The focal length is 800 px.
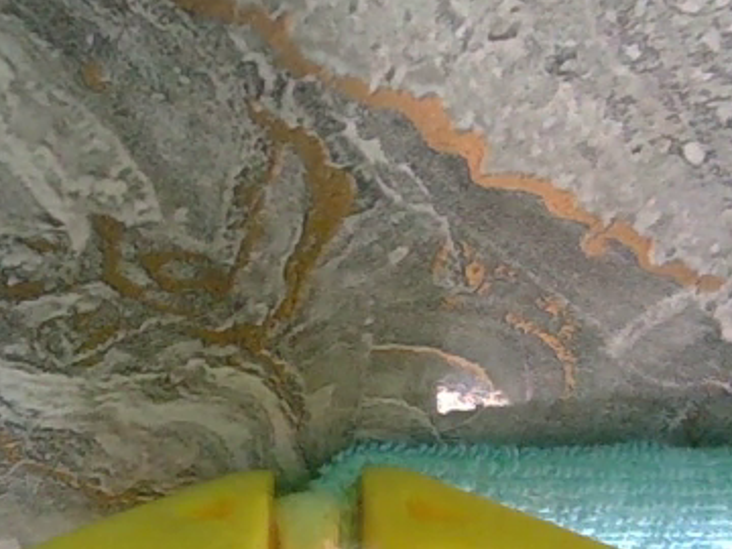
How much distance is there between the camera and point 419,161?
7.9cm

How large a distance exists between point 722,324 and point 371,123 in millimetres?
52

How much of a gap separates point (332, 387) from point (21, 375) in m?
0.033

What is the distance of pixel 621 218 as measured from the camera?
0.288 feet

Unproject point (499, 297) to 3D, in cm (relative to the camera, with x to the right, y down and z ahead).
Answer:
(1.4, 0.2, 8.9)

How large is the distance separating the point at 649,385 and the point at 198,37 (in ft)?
0.221

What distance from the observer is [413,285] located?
0.085 metres

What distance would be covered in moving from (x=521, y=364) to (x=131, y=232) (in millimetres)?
46

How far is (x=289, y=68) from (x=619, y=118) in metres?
0.034

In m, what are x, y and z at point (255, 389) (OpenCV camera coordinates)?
(-0.012, 0.012, 0.086)

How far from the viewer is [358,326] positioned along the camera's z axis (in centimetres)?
8.6

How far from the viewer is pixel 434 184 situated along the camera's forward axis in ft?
0.263

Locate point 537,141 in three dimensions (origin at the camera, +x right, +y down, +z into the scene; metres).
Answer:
(0.017, -0.013, 0.081)

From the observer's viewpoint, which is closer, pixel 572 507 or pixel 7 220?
pixel 7 220

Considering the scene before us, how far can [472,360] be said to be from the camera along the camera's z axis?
92 millimetres

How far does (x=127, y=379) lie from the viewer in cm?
8.2

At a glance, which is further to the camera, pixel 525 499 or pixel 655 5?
pixel 525 499

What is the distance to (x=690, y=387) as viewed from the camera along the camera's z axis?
102 millimetres

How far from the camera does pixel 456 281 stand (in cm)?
8.6

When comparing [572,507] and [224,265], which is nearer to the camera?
[224,265]
